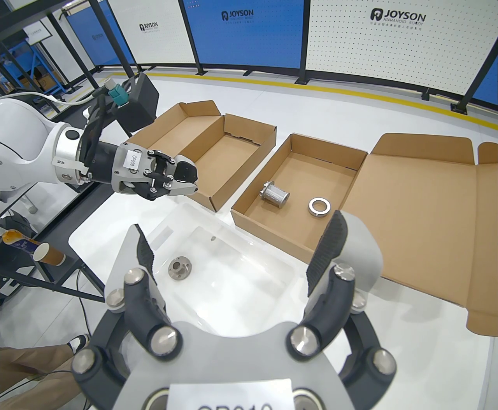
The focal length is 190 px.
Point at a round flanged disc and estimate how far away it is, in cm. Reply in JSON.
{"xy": [179, 267], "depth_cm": 41.9}
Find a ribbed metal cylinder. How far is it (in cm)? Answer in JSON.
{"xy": [274, 195], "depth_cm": 44.7}
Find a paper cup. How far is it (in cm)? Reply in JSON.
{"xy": [48, 255], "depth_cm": 62.9}
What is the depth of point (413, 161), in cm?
38.0
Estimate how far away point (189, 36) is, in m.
1.79
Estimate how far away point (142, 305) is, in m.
0.07
